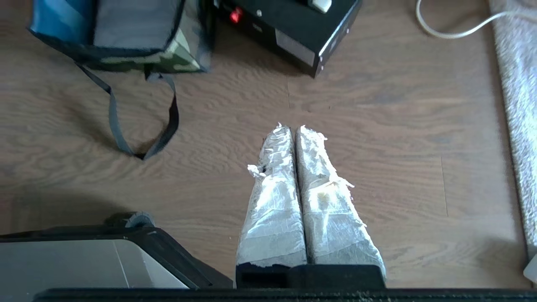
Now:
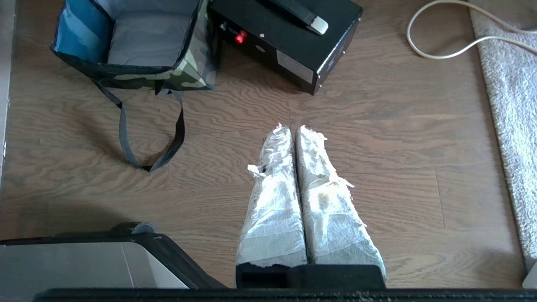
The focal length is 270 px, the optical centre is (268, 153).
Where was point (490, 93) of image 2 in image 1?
[502, 75]
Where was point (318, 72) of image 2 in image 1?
[320, 54]
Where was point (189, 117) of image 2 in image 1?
[183, 102]
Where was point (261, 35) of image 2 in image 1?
[259, 12]
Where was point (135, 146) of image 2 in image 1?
[128, 133]
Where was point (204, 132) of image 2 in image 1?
[199, 118]
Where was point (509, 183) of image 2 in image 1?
[516, 170]
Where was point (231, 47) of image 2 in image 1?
[226, 26]
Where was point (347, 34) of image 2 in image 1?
[352, 12]
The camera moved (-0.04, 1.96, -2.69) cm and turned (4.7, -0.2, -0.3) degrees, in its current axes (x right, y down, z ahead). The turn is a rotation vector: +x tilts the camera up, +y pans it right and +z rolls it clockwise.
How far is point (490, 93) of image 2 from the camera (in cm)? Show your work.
Same point in image 1: (502, 75)
Lens distortion: too large to triangulate
Estimated depth ≈ 60.6 cm
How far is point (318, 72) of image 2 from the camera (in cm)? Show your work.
Same point in image 1: (320, 54)
Lens distortion: small
Corrected for the turn = (320, 54) rotated by (-4.7, 0.2, 0.3) degrees = (320, 79)
Parallax in y = 79 − 72 = 7 px, too small to triangulate
Estimated depth ≈ 50.7 cm
